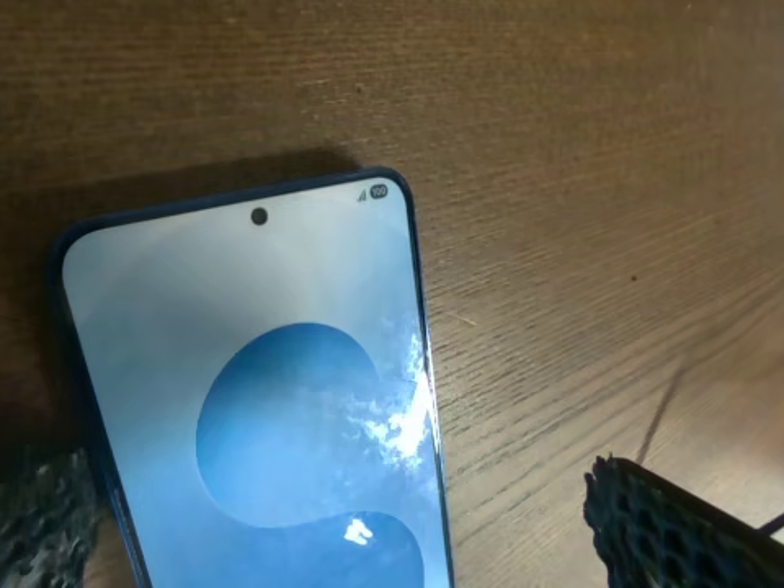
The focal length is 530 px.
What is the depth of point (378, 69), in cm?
12.6
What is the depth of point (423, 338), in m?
0.120
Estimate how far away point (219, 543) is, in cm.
10.1
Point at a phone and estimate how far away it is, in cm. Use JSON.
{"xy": [239, 296], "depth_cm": 9.8}
